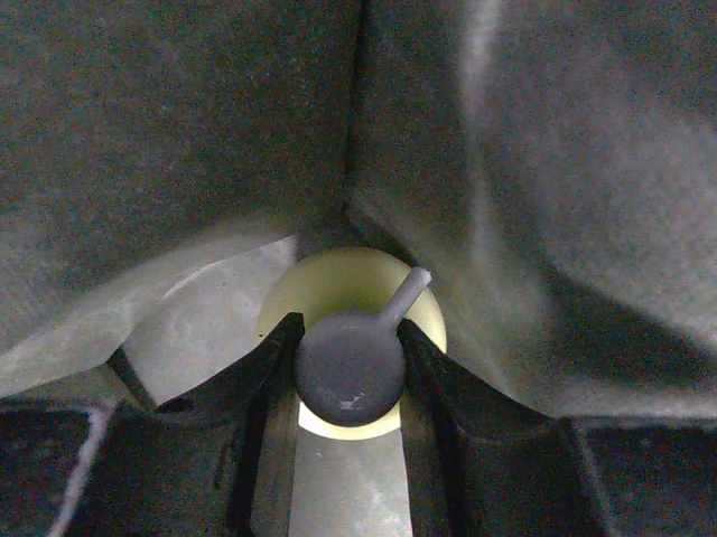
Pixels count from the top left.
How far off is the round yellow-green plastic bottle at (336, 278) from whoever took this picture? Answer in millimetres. around 155 mm
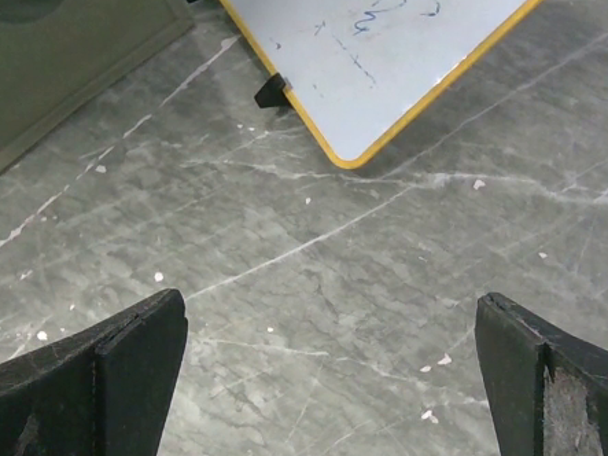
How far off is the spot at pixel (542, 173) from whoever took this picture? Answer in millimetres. around 435 mm
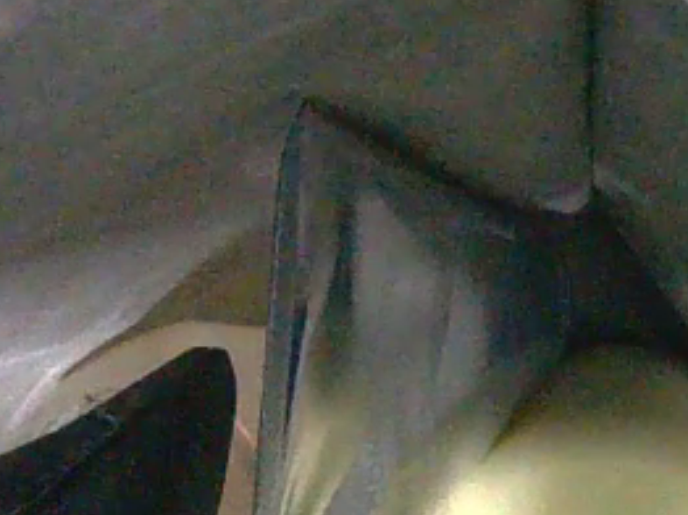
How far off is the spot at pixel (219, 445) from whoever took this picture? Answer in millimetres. around 148 mm
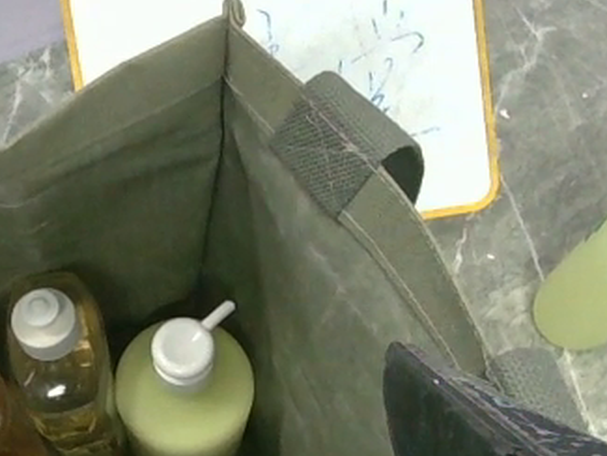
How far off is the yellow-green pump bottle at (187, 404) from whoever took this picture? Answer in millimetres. around 371 mm
